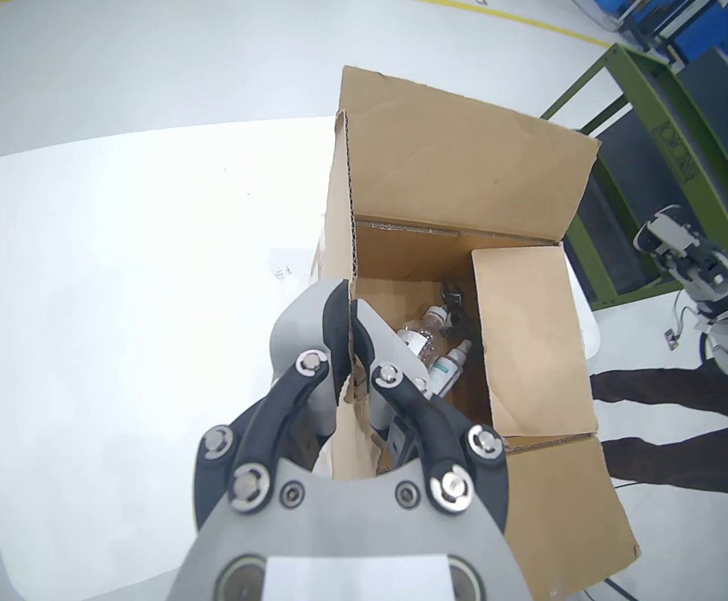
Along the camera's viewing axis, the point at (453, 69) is 66.6 in out.
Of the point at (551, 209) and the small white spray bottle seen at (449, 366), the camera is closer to the point at (551, 209).
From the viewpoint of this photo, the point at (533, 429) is 10.5 in away.
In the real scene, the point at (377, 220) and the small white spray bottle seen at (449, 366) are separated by 7.9 in, point to point.
